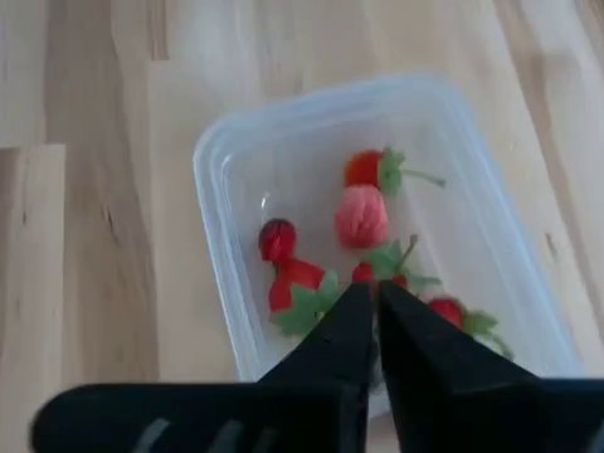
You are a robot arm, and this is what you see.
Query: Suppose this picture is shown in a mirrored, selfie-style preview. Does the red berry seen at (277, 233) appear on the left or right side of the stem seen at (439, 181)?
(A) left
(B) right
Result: B
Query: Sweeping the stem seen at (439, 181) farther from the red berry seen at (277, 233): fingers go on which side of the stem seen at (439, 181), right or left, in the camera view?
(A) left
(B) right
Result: A
